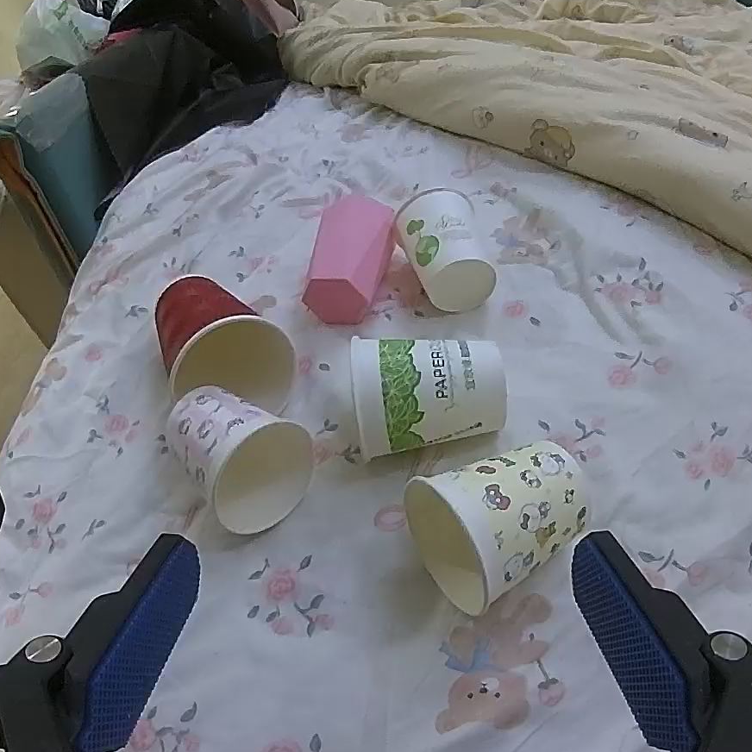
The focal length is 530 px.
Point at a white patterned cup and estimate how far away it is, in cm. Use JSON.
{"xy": [250, 462], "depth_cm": 27.6}
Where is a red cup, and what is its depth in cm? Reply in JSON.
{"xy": [212, 338], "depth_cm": 30.2}
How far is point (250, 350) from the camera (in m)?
0.322
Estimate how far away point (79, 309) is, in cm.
48.0
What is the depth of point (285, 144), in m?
0.650
